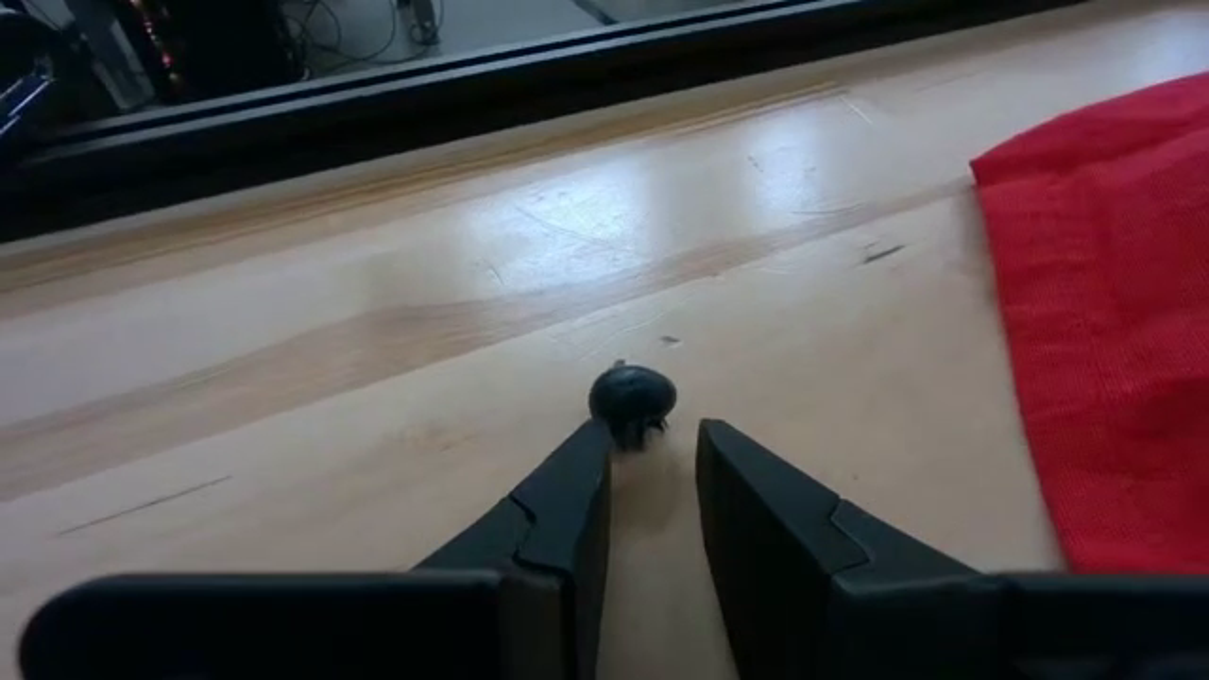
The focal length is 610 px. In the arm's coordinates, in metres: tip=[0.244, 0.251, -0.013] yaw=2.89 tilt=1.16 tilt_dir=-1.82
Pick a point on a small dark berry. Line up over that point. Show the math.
Small dark berry: pixel (633, 395)
Going straight down, the gripper lands at: (663, 465)
Offset right in the image ≈ -0.005 m
Offset up in the image ≈ 0.007 m
Image right, in the arm's axes = (cos(yaw), sin(yaw)) = (cos(2.89), sin(2.89)) = (-0.969, 0.249)
Image up, in the arm's axes = (-sin(yaw), cos(yaw)) = (-0.249, -0.969)
Move = offset right * image right + offset up * image up = -0.005 * (-0.969, 0.249) + 0.007 * (-0.249, -0.969) = (0.003, -0.008) m
Goal = tip + move = (0.244, 0.251) + (0.003, -0.008) = (0.247, 0.243) m
Distance to move = sqrt(0.003^2 + (-0.008)^2) = 0.009 m
Lined up to begin with (within 0.02 m)? 0.009 < 0.02, so yes
